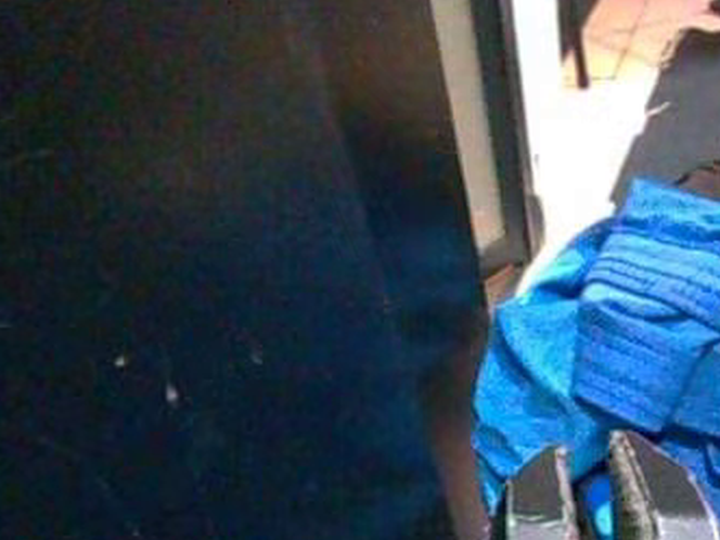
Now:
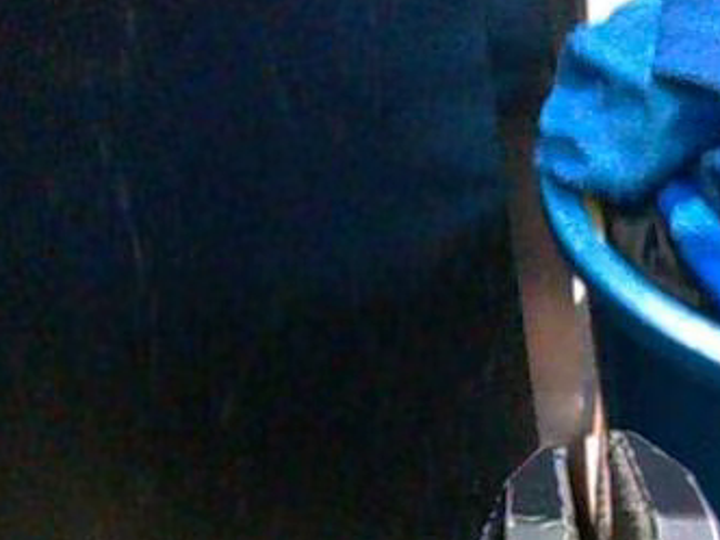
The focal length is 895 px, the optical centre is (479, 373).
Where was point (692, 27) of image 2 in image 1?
[604, 363]
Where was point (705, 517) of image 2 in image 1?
on the gripper
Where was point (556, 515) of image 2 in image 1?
on the gripper
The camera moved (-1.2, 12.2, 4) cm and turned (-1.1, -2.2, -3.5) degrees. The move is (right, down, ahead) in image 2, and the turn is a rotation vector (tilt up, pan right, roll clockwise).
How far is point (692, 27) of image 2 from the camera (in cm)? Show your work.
In image 1: (604, 363)
Lens distortion: small
Corrected for the turn = (604, 363) rotated by (1.1, 2.2, 3.5) degrees = (640, 354)
Parallax in y = 354 − 27 = 327 px
Pixels from centre = 354 − 373 = -19 px
Depth = (focal length × move down − pixels from centre × move ahead) ÷ parallax = (895 × 12.2 − (-19) × 4) ÷ 327 = (10919 − (-76)) ÷ 327 = 10995 ÷ 327 = 33.6 cm
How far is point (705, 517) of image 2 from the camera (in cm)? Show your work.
In image 1: it moves with the camera, so can't triangulate
Estimated depth ≈ 8.5 cm
